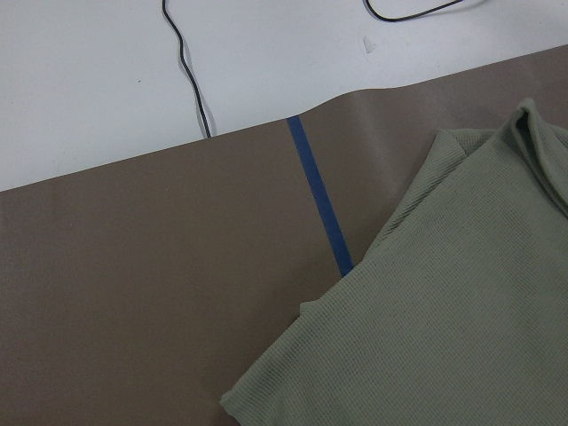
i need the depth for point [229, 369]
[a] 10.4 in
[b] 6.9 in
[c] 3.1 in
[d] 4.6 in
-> a
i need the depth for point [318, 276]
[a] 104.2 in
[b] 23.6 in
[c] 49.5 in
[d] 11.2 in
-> d
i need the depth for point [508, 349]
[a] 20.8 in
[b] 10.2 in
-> b
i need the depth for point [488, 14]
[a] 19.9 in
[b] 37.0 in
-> a
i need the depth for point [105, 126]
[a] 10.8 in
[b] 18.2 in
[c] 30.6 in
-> b
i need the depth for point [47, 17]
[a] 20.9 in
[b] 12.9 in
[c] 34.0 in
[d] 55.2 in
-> a
